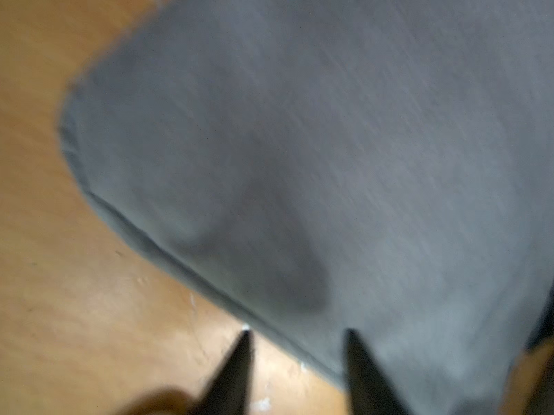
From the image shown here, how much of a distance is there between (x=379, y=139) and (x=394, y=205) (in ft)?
0.10

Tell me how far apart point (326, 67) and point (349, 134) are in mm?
27

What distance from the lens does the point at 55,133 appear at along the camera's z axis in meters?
0.10

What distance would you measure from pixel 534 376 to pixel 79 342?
0.38 m

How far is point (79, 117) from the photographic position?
10.1 cm

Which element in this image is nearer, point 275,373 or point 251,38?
point 251,38

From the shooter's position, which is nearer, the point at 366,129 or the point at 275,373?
the point at 366,129

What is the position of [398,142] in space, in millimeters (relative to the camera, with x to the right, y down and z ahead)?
(54, -27, 101)

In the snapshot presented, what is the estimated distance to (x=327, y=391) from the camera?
0.16 m

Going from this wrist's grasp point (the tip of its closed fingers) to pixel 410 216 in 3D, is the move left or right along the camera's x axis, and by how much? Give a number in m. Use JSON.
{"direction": "right", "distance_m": 0.059}

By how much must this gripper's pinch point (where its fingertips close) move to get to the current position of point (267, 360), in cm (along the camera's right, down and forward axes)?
(-1.0, 3.6, 4.5)

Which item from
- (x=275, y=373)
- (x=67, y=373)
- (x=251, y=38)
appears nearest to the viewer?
(x=251, y=38)

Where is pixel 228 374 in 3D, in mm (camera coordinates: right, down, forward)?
(-15, 47, 71)

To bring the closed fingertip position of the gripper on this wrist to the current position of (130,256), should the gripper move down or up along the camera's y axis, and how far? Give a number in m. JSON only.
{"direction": "up", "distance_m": 0.028}

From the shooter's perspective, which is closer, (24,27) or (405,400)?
(24,27)

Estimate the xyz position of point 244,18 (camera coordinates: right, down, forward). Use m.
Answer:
(-0.012, -0.069, 0.091)

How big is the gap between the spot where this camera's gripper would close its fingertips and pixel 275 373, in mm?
66

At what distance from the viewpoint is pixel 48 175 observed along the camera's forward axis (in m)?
0.10

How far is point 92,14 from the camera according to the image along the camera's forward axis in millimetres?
100

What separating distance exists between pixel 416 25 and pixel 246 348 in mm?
139

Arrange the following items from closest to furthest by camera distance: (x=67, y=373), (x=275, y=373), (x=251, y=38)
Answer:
1. (x=251, y=38)
2. (x=67, y=373)
3. (x=275, y=373)

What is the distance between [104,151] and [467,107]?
163 millimetres

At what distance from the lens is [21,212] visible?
0.329ft

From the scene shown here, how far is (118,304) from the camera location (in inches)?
4.49

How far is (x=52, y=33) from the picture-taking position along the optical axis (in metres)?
0.10

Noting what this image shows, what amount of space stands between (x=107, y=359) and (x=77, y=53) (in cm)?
12.9

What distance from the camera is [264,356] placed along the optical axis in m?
0.14
